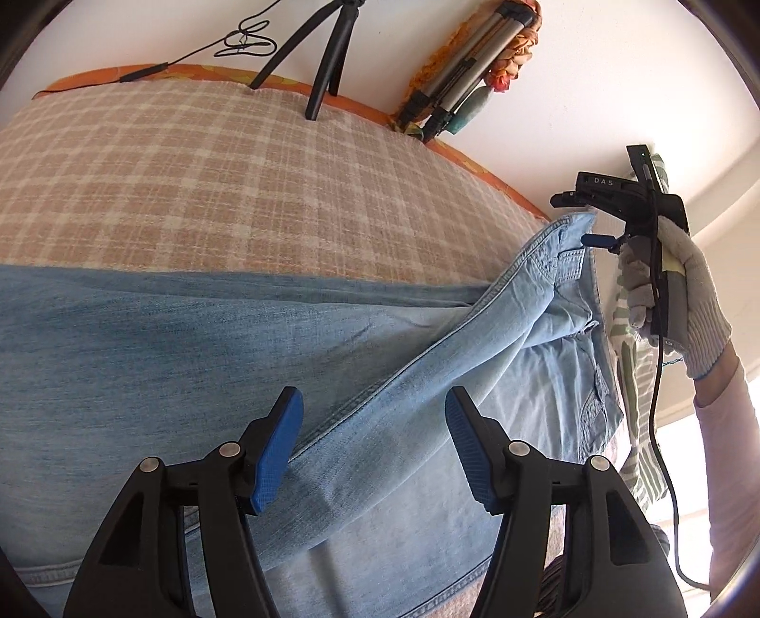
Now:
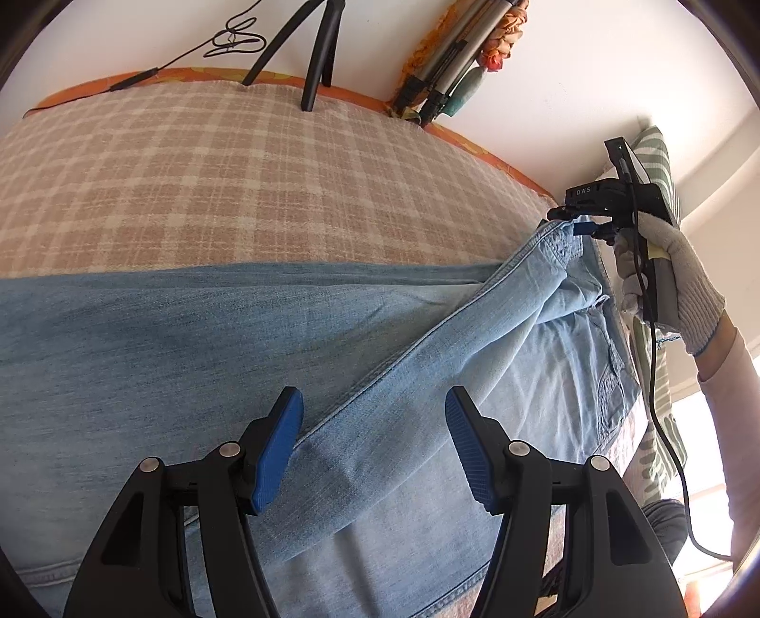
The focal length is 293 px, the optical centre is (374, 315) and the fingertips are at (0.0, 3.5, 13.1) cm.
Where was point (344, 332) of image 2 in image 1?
[329, 349]
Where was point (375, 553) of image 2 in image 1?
[347, 564]
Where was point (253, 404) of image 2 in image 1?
[236, 414]
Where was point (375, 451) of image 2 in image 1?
[354, 477]
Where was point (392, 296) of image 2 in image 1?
[379, 317]
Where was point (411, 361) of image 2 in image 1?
[394, 390]
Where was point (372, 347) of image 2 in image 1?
[356, 365]
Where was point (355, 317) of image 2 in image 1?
[341, 336]
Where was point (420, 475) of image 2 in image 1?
[397, 494]
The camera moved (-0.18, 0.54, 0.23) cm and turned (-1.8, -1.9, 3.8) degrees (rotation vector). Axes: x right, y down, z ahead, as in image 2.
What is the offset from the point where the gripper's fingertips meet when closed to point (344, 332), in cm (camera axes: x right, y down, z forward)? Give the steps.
Match in image 1: (329, 349)
Lens distortion: small
With the camera's turn undone = (329, 349) rotated by (1.8, 1.9, -3.8) degrees = (341, 342)
Disparity in y = 342 − 332 = 10 px
Pixels from centre = 342 − 315 = 27 px
Depth = (focal length × move down − pixels from centre × move ahead) / disparity = (293 × 0.54 − 27 × 0.23) / 10 = (158.22 − 6.21) / 10 = 152.01 / 10 = 15.2 cm
Right of the camera = (x − centre x) × depth / focal length = (344 − 374) × 15.2 / 293 = -1.6 cm
Down from the camera = (y − centre y) × depth / focal length = (332 − 315) × 15.2 / 293 = 0.9 cm
Offset = (right, down, depth) − fingertips = (-1.6, 0.9, 15.2) − (0.0, 3.5, 13.1) = (-1.6, -2.6, 2.1) cm
If I closed now, would that point be between the fingertips? no
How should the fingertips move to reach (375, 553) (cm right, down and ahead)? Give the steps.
Match in image 1: (347, 564)
Lens distortion: too large to triangulate
Estimated depth ≈ 11.3 cm
Right of the camera ≈ 0.0 cm
Down from the camera ≈ 12.1 cm
Offset = (right, down, depth) − fingertips = (0.0, 12.1, 11.3) − (0.0, 3.5, 13.1) = (0.0, 8.6, -1.8) cm
If I closed now, would that point be between the fingertips? no
